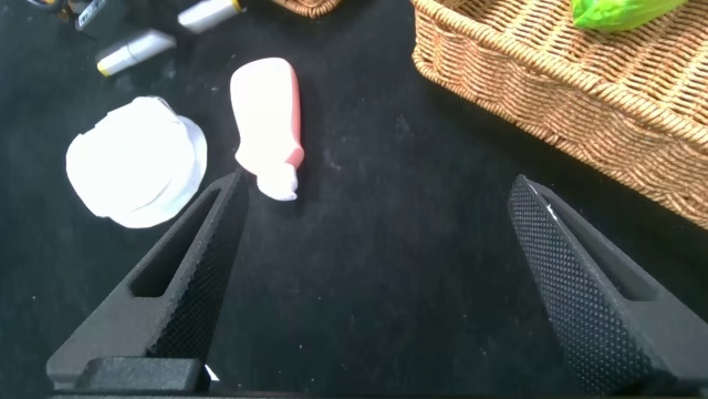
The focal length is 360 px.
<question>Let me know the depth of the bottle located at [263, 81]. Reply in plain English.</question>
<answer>0.281 meters.</answer>
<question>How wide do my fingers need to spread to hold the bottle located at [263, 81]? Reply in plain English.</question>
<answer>Maybe 0.047 meters.</answer>
